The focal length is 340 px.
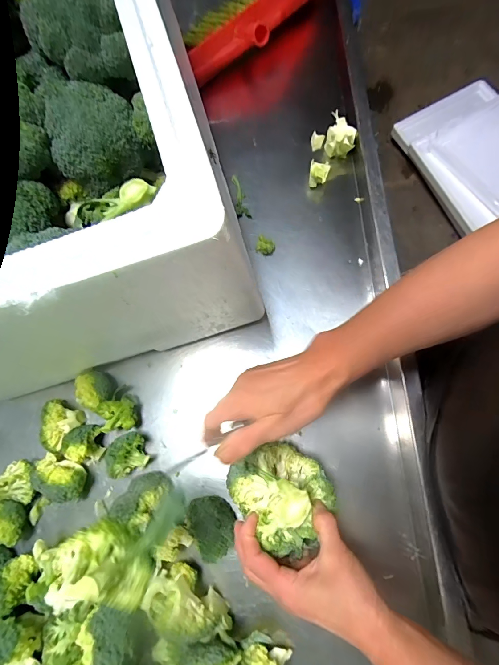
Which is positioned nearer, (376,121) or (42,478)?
(42,478)

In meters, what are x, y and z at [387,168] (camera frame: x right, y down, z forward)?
(0.556, -0.658, 1.350)

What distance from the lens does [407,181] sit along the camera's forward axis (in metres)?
1.323

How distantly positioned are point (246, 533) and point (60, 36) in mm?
524

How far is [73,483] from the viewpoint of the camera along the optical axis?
16.22 inches

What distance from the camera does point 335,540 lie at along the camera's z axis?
0.304m

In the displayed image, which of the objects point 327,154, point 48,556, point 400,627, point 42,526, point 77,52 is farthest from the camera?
point 327,154

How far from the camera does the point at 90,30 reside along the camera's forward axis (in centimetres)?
33.4

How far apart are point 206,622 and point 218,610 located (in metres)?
0.024

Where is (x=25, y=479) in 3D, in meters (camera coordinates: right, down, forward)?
(-0.291, 0.191, 0.436)

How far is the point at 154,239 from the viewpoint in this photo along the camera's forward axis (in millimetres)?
216

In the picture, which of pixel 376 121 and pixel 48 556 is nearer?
pixel 48 556

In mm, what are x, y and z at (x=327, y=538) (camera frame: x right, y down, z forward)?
(71, 188, 306)

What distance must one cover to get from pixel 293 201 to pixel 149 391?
1.201 ft

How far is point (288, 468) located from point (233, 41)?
68.7 centimetres

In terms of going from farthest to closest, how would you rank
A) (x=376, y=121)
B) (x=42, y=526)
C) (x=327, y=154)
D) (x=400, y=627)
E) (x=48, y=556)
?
(x=376, y=121) > (x=327, y=154) > (x=42, y=526) > (x=48, y=556) > (x=400, y=627)

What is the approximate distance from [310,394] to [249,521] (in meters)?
0.154

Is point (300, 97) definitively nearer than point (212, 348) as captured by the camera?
No

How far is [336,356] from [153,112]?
0.741ft

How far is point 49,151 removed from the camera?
1.165 feet

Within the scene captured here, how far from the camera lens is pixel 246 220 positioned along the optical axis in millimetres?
516

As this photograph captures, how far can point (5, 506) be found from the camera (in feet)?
1.381

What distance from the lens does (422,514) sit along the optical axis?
39.6 centimetres
